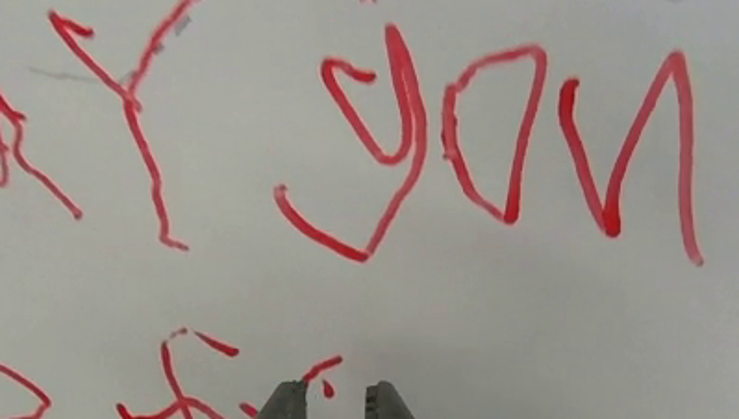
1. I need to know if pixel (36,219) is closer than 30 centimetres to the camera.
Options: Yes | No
Yes
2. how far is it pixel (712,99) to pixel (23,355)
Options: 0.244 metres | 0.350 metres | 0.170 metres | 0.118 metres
0.170 metres
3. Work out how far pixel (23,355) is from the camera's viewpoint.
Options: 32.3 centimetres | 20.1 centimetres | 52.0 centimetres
20.1 centimetres
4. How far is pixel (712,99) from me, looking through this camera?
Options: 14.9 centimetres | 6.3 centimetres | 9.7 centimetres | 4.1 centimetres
14.9 centimetres
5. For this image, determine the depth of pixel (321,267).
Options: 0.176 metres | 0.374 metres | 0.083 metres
0.176 metres
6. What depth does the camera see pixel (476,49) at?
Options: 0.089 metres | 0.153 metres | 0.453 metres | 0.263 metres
0.153 metres
